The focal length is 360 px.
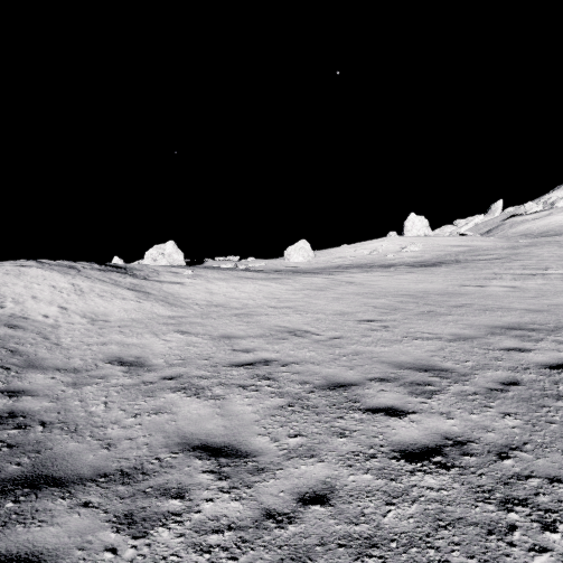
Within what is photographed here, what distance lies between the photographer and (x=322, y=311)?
1206 cm

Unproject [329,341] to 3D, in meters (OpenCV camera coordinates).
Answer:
(1.20, 1.51, 8.71)

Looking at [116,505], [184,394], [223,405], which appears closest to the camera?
[116,505]

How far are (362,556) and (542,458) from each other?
2.39 m

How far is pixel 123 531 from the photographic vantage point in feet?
10.1

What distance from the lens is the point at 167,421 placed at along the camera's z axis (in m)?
5.03

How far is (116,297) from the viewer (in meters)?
13.0

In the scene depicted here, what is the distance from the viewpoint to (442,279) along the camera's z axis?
60.7ft

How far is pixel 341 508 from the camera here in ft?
10.3

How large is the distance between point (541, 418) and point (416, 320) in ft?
19.2

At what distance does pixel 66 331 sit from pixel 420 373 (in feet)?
28.6

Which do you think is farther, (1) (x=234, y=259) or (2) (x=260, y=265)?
(1) (x=234, y=259)

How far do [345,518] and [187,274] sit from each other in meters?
17.3

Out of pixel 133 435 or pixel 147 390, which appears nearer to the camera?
pixel 133 435

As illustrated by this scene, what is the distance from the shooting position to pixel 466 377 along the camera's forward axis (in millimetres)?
5946

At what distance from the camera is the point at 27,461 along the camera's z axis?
160 inches

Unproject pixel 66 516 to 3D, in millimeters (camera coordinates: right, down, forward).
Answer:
(-1878, 2075, 3228)

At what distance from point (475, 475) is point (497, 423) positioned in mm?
1277

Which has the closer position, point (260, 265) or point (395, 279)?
point (395, 279)

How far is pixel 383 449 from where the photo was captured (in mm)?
4017

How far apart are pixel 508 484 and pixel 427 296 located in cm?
1151

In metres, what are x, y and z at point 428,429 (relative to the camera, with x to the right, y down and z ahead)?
(1.87, 1.89, 4.39)

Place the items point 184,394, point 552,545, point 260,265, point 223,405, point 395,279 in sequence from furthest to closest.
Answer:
1. point 260,265
2. point 395,279
3. point 184,394
4. point 223,405
5. point 552,545
